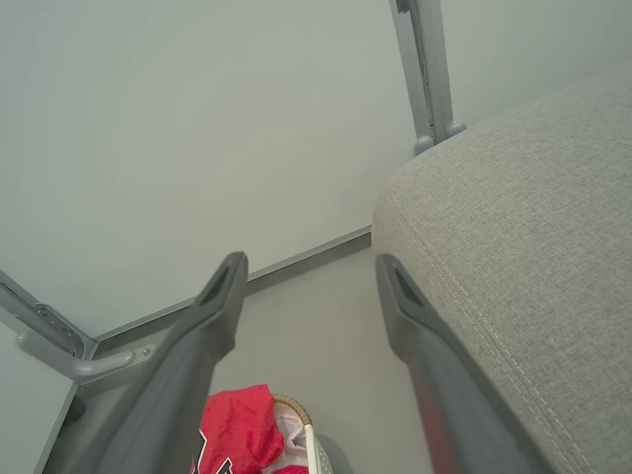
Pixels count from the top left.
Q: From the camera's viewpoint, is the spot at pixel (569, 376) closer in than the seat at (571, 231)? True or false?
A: True.
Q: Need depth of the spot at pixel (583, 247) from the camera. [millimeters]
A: 221 millimeters.
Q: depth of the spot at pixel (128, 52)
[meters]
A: 0.507 meters.
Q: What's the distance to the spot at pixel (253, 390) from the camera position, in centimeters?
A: 44.9 centimeters.
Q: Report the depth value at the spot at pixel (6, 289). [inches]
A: 27.0 inches.
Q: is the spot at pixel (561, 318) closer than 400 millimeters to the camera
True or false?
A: True.
